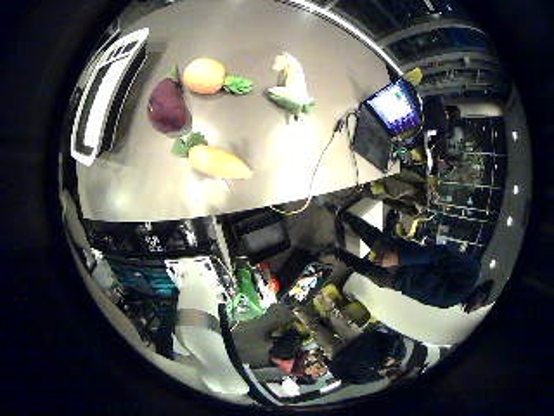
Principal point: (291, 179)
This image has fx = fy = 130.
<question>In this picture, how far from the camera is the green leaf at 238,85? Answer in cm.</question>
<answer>28.2 cm</answer>
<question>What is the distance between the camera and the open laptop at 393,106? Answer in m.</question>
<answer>0.493 m</answer>
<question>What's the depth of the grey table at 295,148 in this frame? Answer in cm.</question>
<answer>40.5 cm</answer>
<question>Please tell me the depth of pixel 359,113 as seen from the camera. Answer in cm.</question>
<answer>52.3 cm</answer>
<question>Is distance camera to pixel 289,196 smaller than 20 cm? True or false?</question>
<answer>false</answer>
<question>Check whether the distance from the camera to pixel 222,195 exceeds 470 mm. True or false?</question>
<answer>false</answer>
